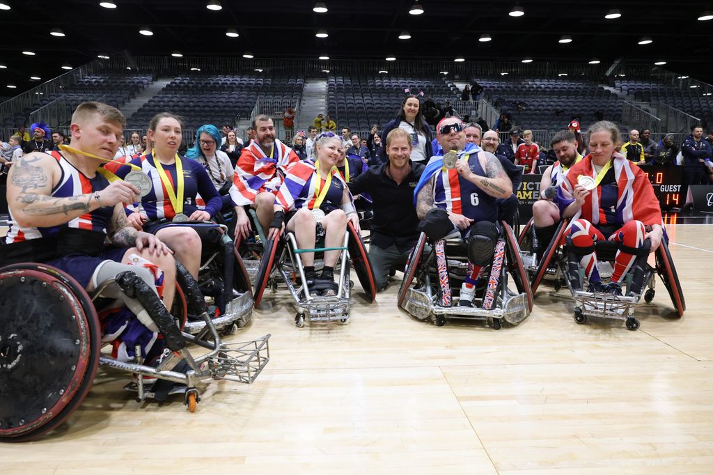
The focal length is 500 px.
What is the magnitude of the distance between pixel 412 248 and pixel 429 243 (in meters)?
0.64

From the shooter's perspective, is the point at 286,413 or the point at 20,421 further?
the point at 286,413

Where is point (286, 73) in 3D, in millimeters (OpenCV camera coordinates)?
(-3023, -7083, 21500)

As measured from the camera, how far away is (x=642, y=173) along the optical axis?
373cm

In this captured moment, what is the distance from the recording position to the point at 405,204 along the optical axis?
447cm

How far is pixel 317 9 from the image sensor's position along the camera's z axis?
572 inches

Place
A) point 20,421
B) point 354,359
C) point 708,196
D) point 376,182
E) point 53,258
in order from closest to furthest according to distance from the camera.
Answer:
point 20,421
point 53,258
point 354,359
point 376,182
point 708,196

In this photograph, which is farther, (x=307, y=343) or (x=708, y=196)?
(x=708, y=196)

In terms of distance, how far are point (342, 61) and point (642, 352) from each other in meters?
21.1

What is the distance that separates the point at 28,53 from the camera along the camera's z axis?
68.2 ft

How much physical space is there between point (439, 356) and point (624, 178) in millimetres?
2049

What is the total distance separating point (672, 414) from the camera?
2.25 metres

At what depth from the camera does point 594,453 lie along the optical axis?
1.93 m

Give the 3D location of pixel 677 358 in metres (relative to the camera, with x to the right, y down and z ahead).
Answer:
(1.89, 0.71, 2.93)

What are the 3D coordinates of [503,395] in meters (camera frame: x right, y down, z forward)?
(0.72, 0.77, 2.43)

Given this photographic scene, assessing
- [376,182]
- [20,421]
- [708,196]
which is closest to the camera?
[20,421]

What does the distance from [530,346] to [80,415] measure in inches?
98.8

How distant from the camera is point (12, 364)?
6.31 feet

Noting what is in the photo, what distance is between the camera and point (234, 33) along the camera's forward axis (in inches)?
717

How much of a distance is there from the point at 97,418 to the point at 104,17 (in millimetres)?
18172

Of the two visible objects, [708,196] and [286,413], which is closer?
[286,413]

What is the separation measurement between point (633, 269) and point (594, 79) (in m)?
21.8

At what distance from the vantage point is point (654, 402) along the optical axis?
2.36m
